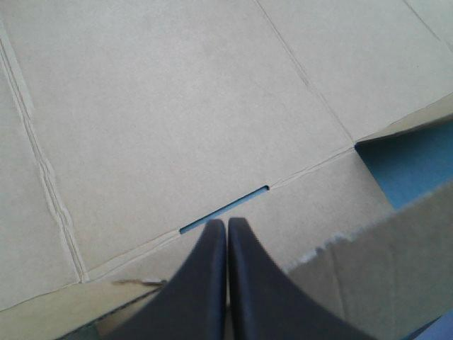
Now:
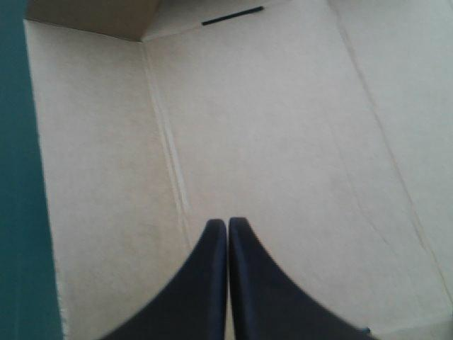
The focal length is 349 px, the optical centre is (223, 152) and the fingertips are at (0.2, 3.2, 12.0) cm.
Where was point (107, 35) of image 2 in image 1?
out of view
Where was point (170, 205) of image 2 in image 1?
[7, 108]
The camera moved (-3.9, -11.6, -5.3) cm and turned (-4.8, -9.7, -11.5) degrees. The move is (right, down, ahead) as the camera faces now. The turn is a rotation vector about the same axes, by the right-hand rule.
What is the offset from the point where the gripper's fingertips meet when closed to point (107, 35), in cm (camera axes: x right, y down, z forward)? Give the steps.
Match in image 1: out of view, so can't triangulate
Depth by eye ≈ 31.2 cm
Right of the camera ≈ -10.3 cm
Down from the camera ≈ -10.3 cm
Offset = (right, down, depth) - fingertips = (-10.3, -10.3, 31.2) - (0.2, 3.2, 12.0) = (-10.5, -13.5, 19.2) cm
Between the fingers? no
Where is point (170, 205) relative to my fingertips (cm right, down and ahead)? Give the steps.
Match in image 1: (7, 108)
Lens distortion: small
Corrected for the turn = (7, 108) rotated by (4.8, 9.7, 11.5) degrees = (93, 49)
Shift in y = 49 - 205 = -156 px
Pixels from centre = 49 - 152 = -103 px
Depth = (focal length · move down - pixels from centre · move ahead) / shift = (349 · (-11.6) - (-103) · (-5.3)) / (-156) = (-4048.4 - 545.9) / (-156) = -4594.3 / (-156) = 29.5 cm
Right of the camera = (x - centre x) · depth / focal length = (170 - 223) · 29.5 / 349 = -4.5 cm
Down from the camera = (y - centre y) · depth / focal length = (205 - 152) · 29.5 / 349 = 4.5 cm
Offset = (right, down, depth) - fingertips = (-4.5, 4.5, 29.5) - (0.2, 3.2, 12.0) = (-4.7, 1.3, 17.5) cm
Between the fingers? no
